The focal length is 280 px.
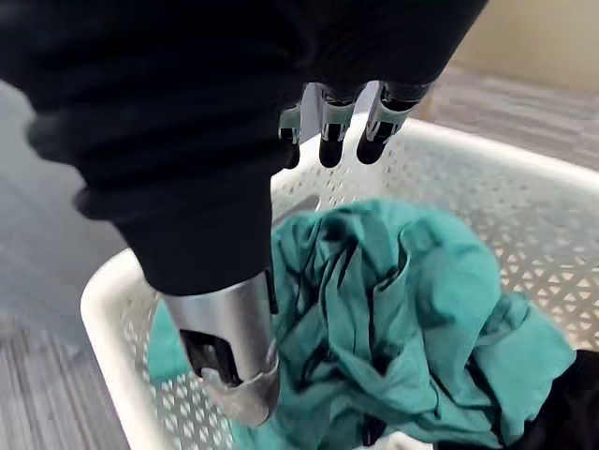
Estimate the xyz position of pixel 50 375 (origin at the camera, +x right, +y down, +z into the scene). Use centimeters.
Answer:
(-67.0, 38.8, 76.4)

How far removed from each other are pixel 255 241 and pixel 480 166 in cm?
18.6

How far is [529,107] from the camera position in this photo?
231mm

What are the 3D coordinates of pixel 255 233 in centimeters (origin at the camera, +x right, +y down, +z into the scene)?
(-0.9, 0.0, 6.7)

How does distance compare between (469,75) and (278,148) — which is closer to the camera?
(278,148)

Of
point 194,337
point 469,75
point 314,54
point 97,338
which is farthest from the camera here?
point 469,75

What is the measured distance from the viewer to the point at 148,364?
163 millimetres

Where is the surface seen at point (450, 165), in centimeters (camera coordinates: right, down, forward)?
(11.3, -5.0, 20.2)

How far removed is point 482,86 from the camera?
23.6cm

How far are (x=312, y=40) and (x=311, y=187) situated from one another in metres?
0.18

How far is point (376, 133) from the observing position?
5.76 inches

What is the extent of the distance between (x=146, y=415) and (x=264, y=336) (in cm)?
11.2

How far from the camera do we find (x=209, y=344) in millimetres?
75

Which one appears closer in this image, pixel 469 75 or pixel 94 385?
pixel 469 75

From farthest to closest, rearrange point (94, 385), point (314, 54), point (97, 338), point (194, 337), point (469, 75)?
point (94, 385)
point (469, 75)
point (97, 338)
point (194, 337)
point (314, 54)

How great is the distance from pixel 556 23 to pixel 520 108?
0.06m

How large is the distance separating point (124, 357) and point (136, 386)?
0.055ft

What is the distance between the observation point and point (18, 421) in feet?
2.23

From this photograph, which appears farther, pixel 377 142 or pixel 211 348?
pixel 377 142

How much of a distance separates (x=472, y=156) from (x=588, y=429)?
162 millimetres

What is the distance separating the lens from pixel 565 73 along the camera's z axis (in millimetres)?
206

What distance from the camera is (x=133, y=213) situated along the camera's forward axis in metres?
0.05

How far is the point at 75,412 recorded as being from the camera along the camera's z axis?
0.68 meters
